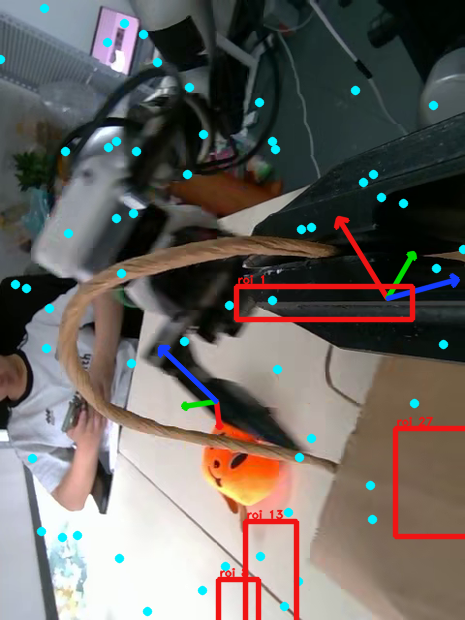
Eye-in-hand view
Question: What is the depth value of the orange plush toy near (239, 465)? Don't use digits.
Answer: Three hundred forty-eight millimetres.

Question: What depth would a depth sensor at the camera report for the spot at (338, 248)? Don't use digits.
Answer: Sixty-four millimetres.

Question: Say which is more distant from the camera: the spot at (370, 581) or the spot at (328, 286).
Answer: The spot at (370, 581).

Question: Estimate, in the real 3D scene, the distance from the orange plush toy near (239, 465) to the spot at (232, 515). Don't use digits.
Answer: Ninety-four millimetres.

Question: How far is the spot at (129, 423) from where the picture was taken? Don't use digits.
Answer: Ninety-nine millimetres.

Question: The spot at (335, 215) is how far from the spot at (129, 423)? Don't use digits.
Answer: Seventy-two millimetres.

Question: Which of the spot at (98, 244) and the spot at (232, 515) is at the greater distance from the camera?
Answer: The spot at (232, 515).

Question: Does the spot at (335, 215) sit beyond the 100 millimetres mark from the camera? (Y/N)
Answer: N.

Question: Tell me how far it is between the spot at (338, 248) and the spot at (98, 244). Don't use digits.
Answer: One hundred thirty-five millimetres.

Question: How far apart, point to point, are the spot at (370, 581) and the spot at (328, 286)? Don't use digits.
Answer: One hundred twenty-seven millimetres.

